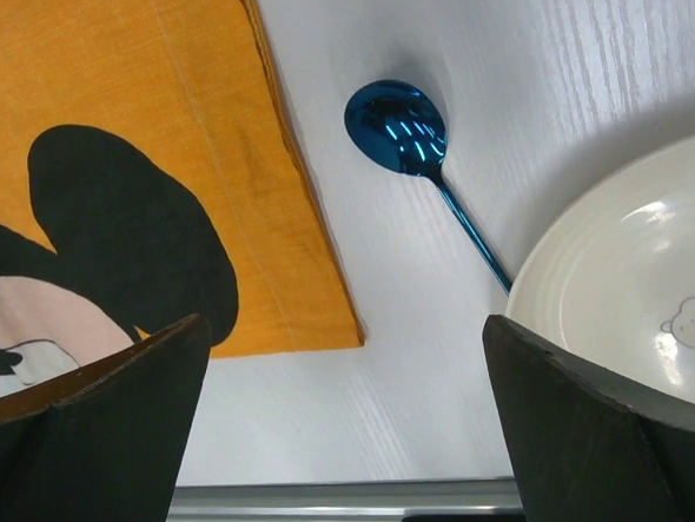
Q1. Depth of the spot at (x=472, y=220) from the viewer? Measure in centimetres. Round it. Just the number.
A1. 23

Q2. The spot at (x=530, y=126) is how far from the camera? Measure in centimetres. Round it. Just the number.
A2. 20

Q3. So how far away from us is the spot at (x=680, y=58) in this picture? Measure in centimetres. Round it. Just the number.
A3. 17

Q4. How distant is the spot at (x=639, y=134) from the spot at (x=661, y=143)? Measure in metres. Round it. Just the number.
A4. 0.01

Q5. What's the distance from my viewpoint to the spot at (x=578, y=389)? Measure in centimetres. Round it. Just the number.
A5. 9

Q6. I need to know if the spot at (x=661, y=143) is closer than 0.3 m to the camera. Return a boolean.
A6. true

